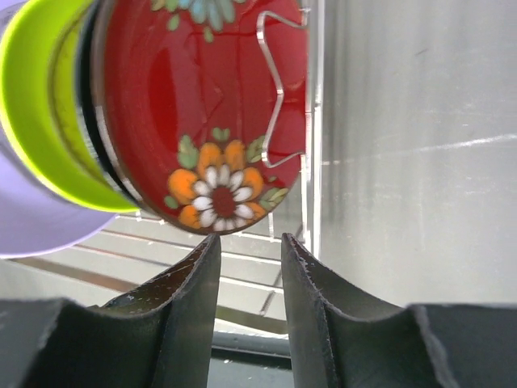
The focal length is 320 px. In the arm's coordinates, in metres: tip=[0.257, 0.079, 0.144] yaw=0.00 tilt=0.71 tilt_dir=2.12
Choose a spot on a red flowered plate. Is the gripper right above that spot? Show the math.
Red flowered plate: pixel (202, 105)
Where the gripper would land: (318, 180)
Error right in the picture ≈ -0.047 m
Error up in the picture ≈ 0.060 m
Picture right, in the arm's axes = (cos(yaw), sin(yaw)) = (cos(0.00), sin(0.00)) = (1.000, 0.000)
Picture up, in the arm's axes = (-sin(yaw), cos(yaw)) = (0.000, 1.000)
Move = error right * picture right + error up * picture up = -0.047 * (1.000, 0.000) + 0.060 * (0.000, 1.000) = (-0.047, 0.060) m
New position = tip + move = (0.257, 0.079) + (-0.047, 0.060) = (0.210, 0.139) m
Length of the move = sqrt((-0.047)^2 + 0.060^2) = 0.076 m
Lined up (within 0.02 m)? 0.076 >= 0.02, so no
